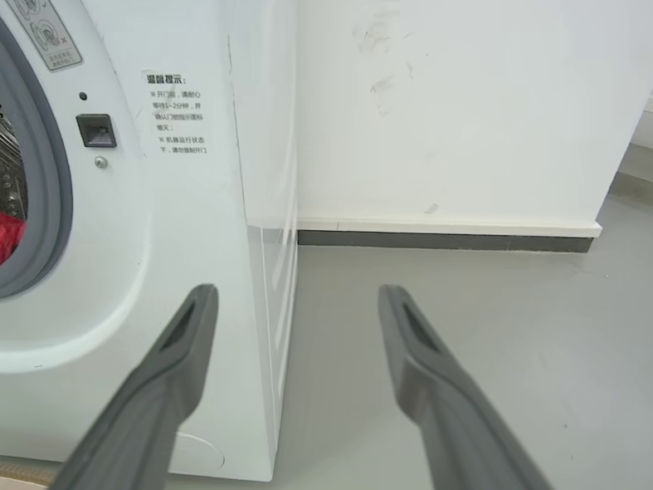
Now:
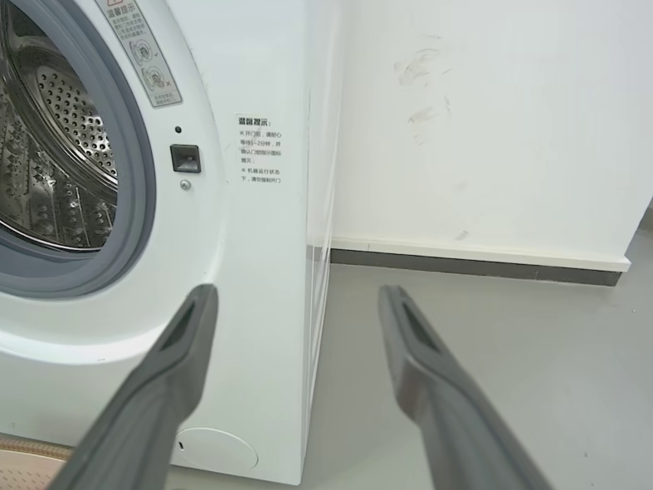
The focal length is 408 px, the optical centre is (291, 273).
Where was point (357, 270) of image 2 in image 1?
[327, 251]
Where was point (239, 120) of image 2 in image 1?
[147, 78]
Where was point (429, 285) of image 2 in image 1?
[402, 262]
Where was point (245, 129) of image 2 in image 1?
[156, 89]
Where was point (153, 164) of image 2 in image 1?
[60, 140]
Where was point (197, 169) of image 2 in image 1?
[112, 143]
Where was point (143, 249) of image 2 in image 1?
[67, 240]
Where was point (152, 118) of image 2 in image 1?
[50, 84]
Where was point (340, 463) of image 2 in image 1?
[315, 453]
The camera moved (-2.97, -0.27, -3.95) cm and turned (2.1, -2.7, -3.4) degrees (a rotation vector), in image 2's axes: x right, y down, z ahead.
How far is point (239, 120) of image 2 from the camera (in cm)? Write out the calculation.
Same point in image 1: (147, 78)
Lens distortion: small
Corrected for the turn = (147, 78) rotated by (-2.1, 2.7, 3.4) degrees = (181, 91)
Disparity in x = 181 − 239 = -58 px
Pixels from centre = 181 − 291 = -110 px
Depth = (focal length × move right − pixels from centre × move ahead) ÷ disparity = (408 × (-2.97) − (-110) × (-3.95)) ÷ (-58) = (-1211.76 − 434.5) ÷ (-58) = -1646.26 ÷ (-58) = 28.4 cm
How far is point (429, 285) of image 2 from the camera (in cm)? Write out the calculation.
Same point in image 1: (402, 262)
Lens distortion: small
Corrected for the turn = (402, 262) rotated by (-2.1, 2.7, 3.4) degrees = (423, 284)
Disparity in x = 423 − 429 = -6 px, too small to triangulate
Depth by eye ≈ 98.5 cm
